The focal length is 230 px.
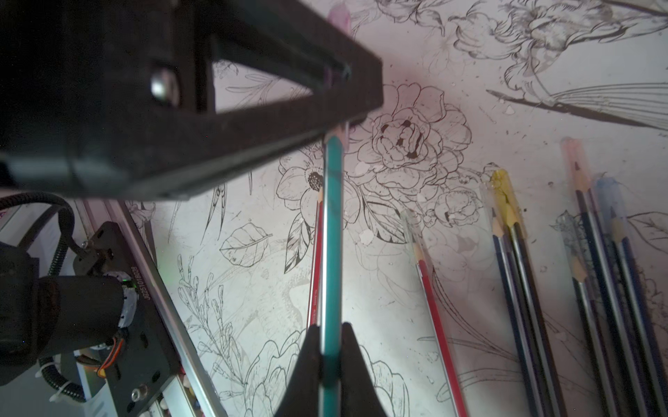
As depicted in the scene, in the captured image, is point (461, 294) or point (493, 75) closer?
point (461, 294)

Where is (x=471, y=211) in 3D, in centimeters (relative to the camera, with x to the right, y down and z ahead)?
(10.6, 0.5, 17.3)

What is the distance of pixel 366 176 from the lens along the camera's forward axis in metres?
0.206

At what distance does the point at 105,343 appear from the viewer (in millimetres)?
227

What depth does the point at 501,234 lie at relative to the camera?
15.8cm

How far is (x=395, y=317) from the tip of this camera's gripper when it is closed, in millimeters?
95

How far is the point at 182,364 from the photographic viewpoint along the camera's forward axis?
0.217 metres

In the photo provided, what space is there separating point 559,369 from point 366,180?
0.543ft

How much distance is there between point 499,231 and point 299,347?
168mm

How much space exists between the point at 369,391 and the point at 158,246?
0.286m

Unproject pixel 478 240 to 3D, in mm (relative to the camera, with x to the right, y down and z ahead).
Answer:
(108, 24, 167)

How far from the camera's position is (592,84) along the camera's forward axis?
16.9cm

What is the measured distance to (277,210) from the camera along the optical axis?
227mm

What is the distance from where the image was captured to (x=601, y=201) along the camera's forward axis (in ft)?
0.484

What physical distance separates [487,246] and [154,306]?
311 millimetres

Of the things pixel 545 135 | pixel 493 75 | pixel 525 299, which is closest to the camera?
pixel 525 299

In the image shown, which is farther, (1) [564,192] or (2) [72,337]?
(2) [72,337]

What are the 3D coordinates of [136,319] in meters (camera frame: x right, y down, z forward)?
(-0.190, 0.106, 0.234)

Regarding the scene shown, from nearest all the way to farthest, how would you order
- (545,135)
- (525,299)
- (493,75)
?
(525,299) < (545,135) < (493,75)

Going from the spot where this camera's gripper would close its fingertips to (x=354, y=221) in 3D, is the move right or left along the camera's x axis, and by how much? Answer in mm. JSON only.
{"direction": "right", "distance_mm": 22}

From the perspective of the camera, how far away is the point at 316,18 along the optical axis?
2.72 inches

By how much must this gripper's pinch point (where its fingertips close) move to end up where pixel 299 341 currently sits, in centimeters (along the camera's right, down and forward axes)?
(-2.3, 5.2, 9.5)

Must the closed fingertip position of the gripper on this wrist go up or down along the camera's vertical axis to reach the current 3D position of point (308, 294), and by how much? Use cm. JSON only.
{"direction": "down", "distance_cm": 1.9}

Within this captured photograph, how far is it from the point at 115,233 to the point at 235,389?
224mm

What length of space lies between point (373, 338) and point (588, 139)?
0.199m

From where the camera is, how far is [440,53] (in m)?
0.213

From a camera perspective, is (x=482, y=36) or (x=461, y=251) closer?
(x=461, y=251)
